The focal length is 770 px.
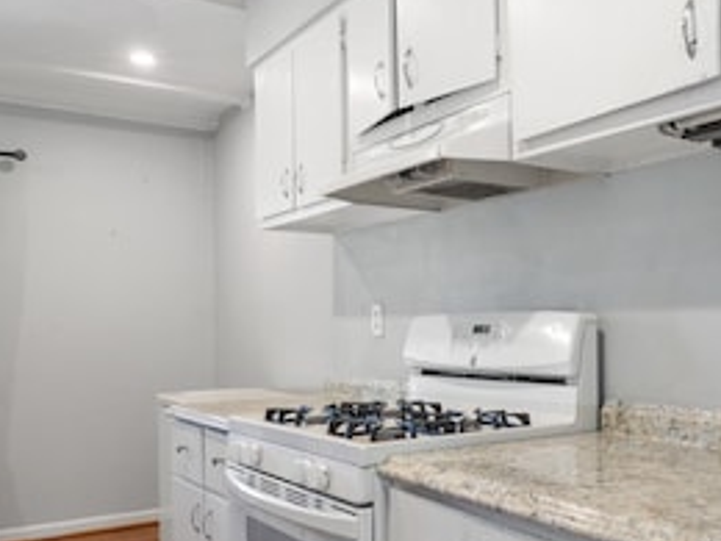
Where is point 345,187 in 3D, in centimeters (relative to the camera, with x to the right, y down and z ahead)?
(-3, -22, 217)

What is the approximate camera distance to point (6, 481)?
455 cm

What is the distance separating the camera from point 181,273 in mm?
5027

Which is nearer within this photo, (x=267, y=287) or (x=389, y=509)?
(x=389, y=509)

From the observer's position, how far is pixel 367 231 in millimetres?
3013

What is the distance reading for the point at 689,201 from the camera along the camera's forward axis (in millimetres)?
1653

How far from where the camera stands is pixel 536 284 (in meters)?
2.11

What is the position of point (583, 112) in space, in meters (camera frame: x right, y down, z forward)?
(0.45, -0.32, 1.52)

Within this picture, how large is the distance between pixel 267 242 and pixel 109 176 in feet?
4.23

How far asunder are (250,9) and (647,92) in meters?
2.15

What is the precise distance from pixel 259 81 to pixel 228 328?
2092 mm

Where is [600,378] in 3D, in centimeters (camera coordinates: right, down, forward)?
(61, 27, 185)

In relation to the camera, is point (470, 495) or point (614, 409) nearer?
point (470, 495)

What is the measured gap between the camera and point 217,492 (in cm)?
253

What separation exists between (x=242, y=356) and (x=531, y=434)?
3.01m

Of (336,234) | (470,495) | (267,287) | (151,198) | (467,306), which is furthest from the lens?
(151,198)

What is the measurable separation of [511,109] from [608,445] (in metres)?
0.79

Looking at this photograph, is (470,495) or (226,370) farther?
(226,370)

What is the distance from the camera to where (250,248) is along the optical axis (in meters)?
4.45

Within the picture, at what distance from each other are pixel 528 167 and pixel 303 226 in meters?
1.29

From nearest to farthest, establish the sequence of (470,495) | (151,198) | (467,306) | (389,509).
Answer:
1. (470,495)
2. (389,509)
3. (467,306)
4. (151,198)

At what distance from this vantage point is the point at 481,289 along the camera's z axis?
2.34 metres

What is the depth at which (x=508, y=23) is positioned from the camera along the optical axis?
1760 mm
